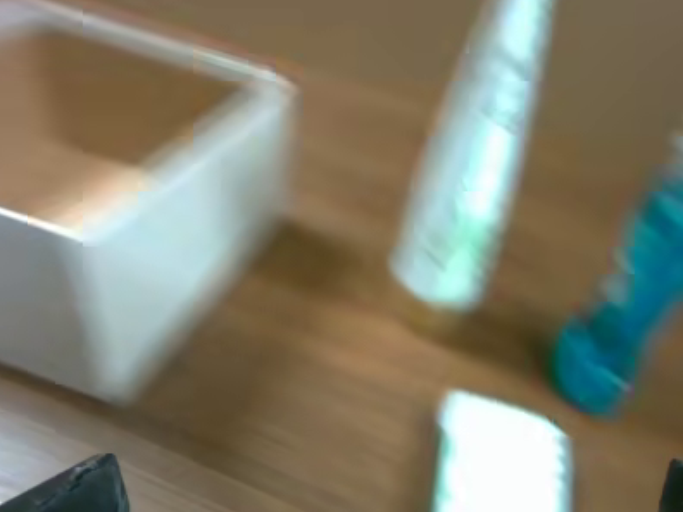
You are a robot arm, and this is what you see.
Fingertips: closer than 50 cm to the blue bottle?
yes
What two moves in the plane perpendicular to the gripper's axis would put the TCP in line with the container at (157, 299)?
12.3 cm left, 5.0 cm down
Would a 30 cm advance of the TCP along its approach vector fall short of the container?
no
